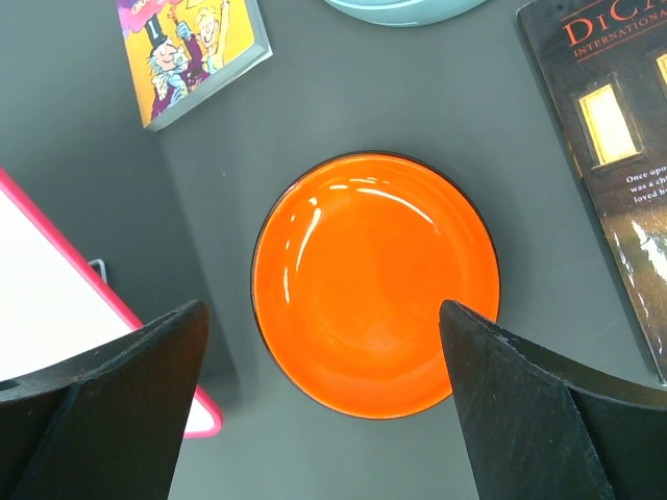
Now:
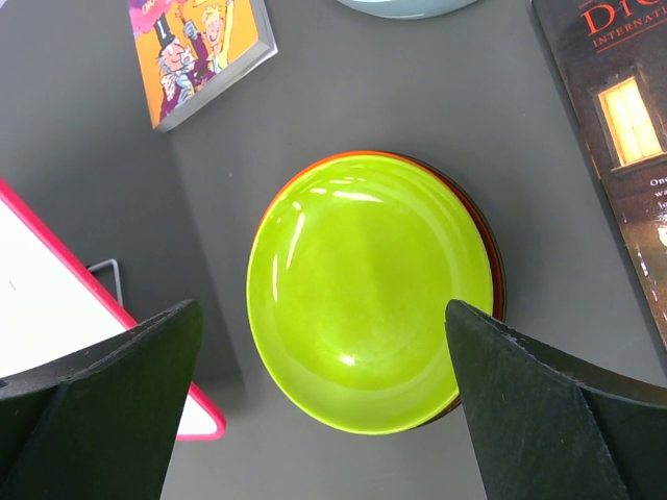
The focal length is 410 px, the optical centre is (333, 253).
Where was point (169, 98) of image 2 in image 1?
[161, 97]
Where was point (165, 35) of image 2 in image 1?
[156, 36]
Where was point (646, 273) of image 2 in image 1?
[624, 261]
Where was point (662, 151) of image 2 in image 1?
[636, 151]
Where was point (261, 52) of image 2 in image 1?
[256, 54]
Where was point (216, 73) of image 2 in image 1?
[211, 74]
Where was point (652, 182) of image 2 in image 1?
[628, 179]
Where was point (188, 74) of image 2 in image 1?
[181, 74]
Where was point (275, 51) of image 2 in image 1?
[270, 54]
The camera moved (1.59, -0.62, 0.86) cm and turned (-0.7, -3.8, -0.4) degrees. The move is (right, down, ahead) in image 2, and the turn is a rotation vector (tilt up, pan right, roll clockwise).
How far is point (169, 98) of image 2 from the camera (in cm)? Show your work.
In image 1: (161, 97)
Lens distortion: small
With the camera's turn undone = (161, 97) rotated by (0.7, 3.8, 0.4) degrees = (193, 94)
Parallax in x = 193 − 169 = 24 px
Pixels from centre = 193 − 333 = -140 px
Depth = (focal length × move right − pixels from centre × move ahead) / parallax = (410 × 1.59 − (-140) × 0.86) / 24 = (651.9 − (-120.4)) / 24 = 772.3 / 24 = 32.2 cm
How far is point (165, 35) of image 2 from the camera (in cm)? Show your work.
In image 1: (156, 36)
Lens distortion: small
With the camera's turn undone = (156, 36) rotated by (0.7, 3.8, 0.4) degrees = (188, 34)
Parallax in x = 188 − 165 = 23 px
Pixels from centre = 188 − 333 = -145 px
Depth = (focal length × move right − pixels from centre × move ahead) / parallax = (410 × 1.59 − (-145) × 0.86) / 23 = (651.9 − (-124.7)) / 23 = 776.6 / 23 = 33.8 cm
